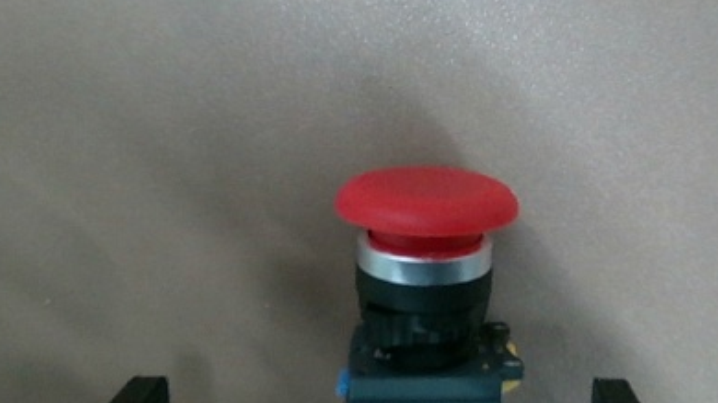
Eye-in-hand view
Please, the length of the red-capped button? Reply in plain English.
I'd guess 3.7 cm.
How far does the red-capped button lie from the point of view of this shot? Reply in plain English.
14.0 cm or so.
